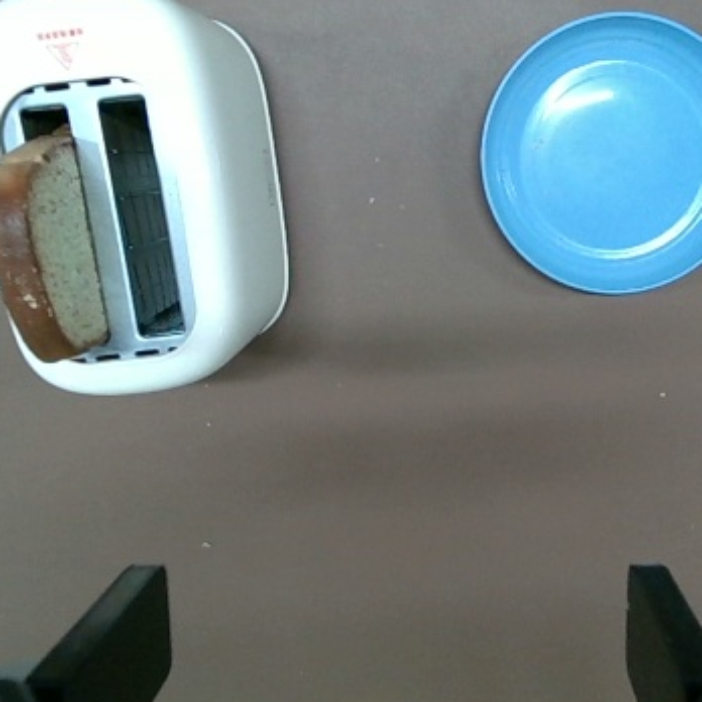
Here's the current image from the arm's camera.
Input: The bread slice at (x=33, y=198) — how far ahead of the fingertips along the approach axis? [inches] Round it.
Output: 8 in more.
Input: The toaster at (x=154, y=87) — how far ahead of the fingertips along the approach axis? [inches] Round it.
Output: 10 in more.
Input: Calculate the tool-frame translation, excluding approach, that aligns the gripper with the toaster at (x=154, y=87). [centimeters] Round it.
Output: The gripper should go 14 cm left and 14 cm up.
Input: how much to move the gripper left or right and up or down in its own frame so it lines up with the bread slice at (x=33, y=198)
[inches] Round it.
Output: Go 7 in left and 3 in up.
